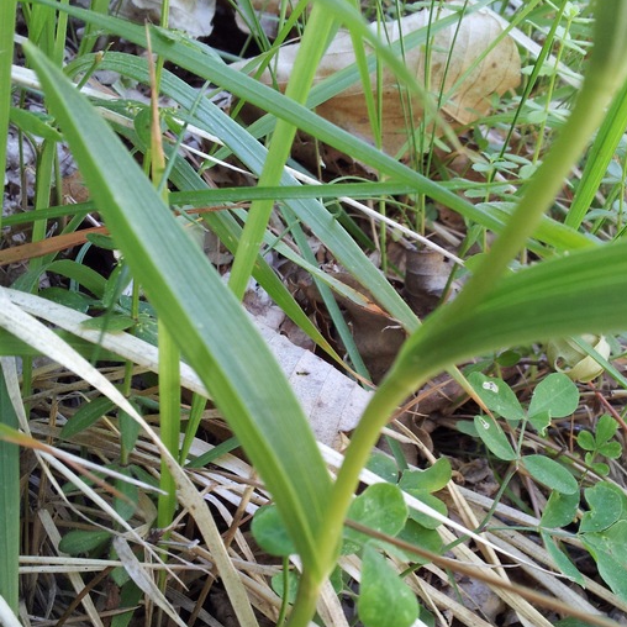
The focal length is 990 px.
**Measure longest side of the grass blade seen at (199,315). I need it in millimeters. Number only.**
90

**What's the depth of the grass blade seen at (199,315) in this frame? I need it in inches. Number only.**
5.9

